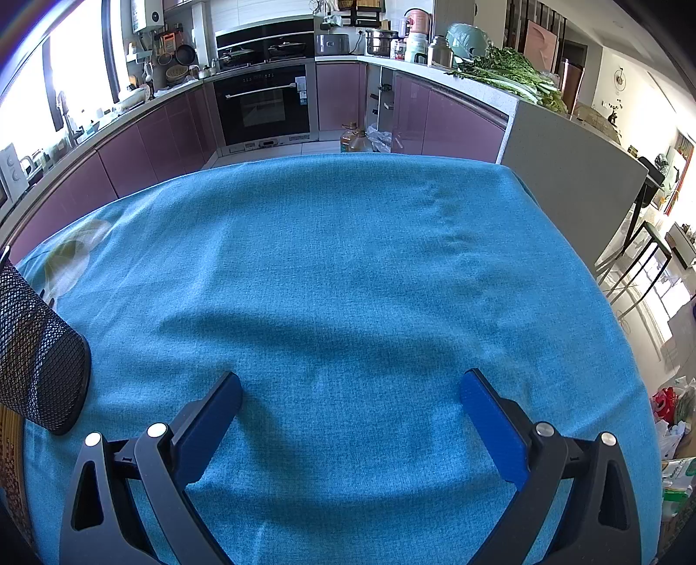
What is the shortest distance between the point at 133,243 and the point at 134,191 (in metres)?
1.22

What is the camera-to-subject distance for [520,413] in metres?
0.07

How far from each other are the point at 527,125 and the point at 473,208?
1.162 feet

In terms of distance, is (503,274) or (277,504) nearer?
(277,504)

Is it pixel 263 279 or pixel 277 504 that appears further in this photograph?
pixel 263 279

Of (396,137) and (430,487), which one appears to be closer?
(430,487)

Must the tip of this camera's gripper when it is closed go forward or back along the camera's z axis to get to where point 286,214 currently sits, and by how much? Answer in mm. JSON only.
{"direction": "forward", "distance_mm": 46}

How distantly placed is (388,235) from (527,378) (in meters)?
0.12

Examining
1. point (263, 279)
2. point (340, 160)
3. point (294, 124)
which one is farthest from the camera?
point (294, 124)

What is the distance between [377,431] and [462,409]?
3.8 centimetres

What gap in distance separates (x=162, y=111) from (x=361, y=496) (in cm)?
188.2

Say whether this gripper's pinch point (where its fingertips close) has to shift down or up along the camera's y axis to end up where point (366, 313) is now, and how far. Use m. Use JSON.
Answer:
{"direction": "up", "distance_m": 0.031}

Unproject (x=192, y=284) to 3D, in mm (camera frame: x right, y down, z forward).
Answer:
(-94, -10, 140)

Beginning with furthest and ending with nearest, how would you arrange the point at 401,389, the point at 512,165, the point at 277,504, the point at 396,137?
the point at 396,137 > the point at 512,165 > the point at 401,389 > the point at 277,504

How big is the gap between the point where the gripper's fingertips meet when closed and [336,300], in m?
0.04

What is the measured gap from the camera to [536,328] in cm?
11.9

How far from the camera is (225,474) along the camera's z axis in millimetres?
83

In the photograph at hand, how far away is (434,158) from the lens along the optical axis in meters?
0.22

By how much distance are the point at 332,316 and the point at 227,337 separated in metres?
0.05

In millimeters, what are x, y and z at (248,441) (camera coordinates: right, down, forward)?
(-42, 58, 94)

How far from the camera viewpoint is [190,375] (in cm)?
10.8

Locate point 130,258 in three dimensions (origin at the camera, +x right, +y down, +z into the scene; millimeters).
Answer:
(-175, -34, 158)

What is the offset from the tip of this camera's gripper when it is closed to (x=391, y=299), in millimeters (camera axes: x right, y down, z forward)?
(20, -37, 4)

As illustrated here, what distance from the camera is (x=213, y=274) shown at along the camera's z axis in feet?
0.47

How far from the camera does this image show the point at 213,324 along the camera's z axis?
0.12m

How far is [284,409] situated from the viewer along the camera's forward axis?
4.05 inches

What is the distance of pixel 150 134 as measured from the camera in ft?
3.06
